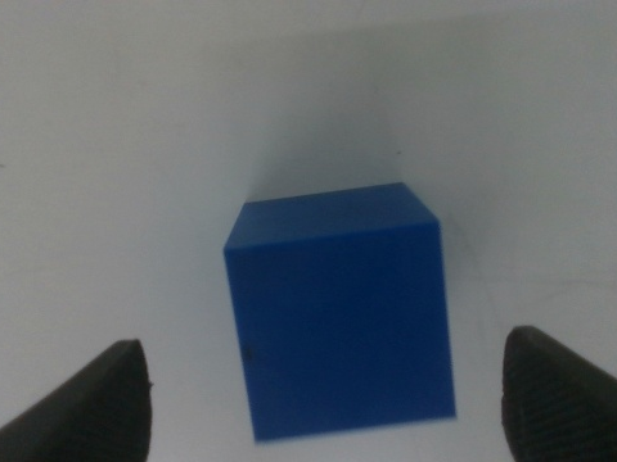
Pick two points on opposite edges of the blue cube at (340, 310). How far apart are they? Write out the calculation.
True size ≈ 5.0 cm
Edges: (235, 324), (445, 298)
Size in pixels = sqrt((445 - 235)^2 + (324 - 298)^2) = 212 px
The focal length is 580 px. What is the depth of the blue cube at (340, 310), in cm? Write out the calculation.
Distance from the camera = focal length * true size / size in pixels = 580 * 5.0 / 212 = 13.7 cm
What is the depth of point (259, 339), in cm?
13.8
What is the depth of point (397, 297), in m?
0.14
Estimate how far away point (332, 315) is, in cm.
13.6
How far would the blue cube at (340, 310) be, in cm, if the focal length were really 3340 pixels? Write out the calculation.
Distance from the camera = focal length * true size / size in pixels = 3340 * 5.0 / 212 = 78.8 cm
